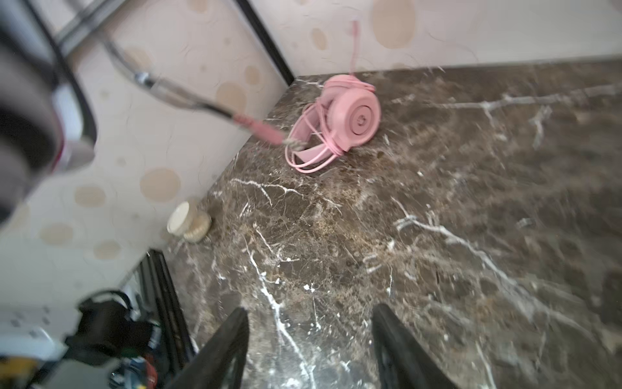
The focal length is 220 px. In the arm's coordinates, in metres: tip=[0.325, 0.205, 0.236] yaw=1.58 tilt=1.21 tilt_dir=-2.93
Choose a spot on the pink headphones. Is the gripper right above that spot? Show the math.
Pink headphones: at (344, 112)
Where the gripper would land: (401, 358)
Gap right in the picture ≈ 0.007 m (measured parallel to the ground, though from here the point appears left of the landing spot)
Gap up in the picture ≈ 0.331 m
Picture right, in the arm's axes = (cos(yaw), sin(yaw)) = (cos(1.58), sin(1.58)) = (-0.009, 1.000)
Picture up, in the arm's axes = (-sin(yaw), cos(yaw)) = (-1.000, -0.009)
Move = gap right × picture right + gap up × picture up = 0.007 × (-0.009, 1.000) + 0.331 × (-1.000, -0.009) = (-0.331, 0.004) m
Goal = tip + move = (0.325, 0.205) + (-0.331, 0.004) = (-0.006, 0.209) m
Length of the move = √((-0.331)² + 0.004²) = 0.331 m
Lined up (within 0.02 m)? 0.331 ≥ 0.02, so no
